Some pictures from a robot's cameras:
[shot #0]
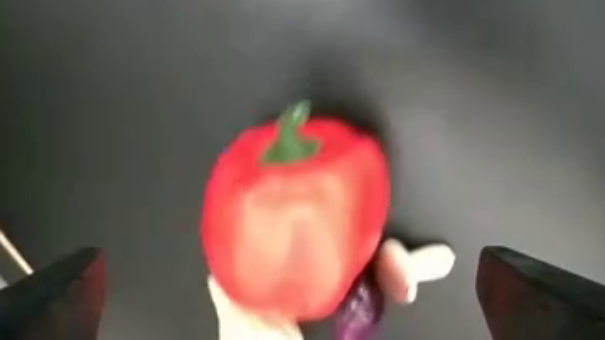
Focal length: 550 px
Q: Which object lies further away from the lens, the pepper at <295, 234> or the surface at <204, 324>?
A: the surface at <204, 324>
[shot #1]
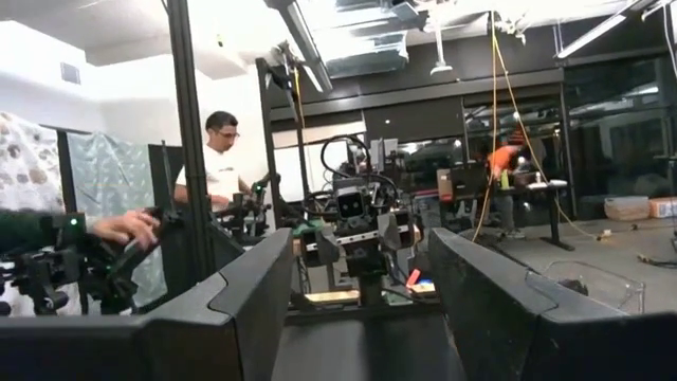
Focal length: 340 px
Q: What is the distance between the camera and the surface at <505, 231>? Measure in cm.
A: 453.4 centimetres
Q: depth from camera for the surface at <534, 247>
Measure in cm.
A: 421.3 centimetres
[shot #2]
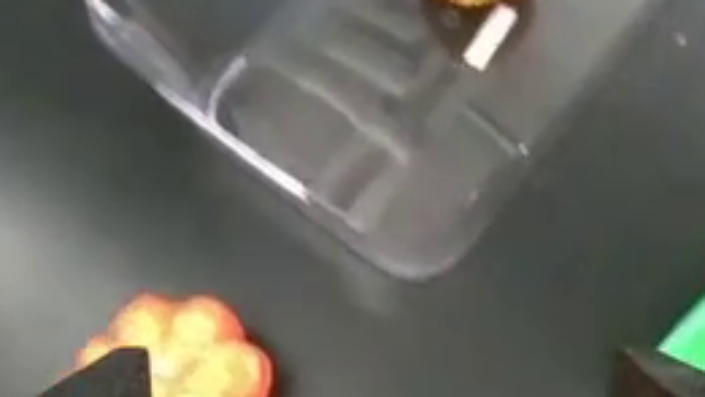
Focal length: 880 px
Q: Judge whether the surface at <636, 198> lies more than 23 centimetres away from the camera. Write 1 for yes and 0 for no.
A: 1
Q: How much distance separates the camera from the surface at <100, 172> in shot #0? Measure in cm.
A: 29.7 centimetres
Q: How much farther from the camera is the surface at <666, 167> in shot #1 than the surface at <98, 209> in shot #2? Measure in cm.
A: 393.4 centimetres
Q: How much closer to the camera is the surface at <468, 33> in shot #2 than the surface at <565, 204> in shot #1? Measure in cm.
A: 415.5 centimetres
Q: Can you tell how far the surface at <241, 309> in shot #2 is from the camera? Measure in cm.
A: 39.1 centimetres
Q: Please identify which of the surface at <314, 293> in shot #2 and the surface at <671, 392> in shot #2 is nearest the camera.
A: the surface at <671, 392> in shot #2
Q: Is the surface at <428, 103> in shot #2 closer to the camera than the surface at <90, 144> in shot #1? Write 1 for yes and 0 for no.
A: 1
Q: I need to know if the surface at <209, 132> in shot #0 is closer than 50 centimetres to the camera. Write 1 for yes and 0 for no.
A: 1
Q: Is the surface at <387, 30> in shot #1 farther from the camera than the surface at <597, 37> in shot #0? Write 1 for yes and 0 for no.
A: 1
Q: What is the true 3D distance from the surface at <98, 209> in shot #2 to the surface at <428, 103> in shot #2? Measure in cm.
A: 16.3 centimetres
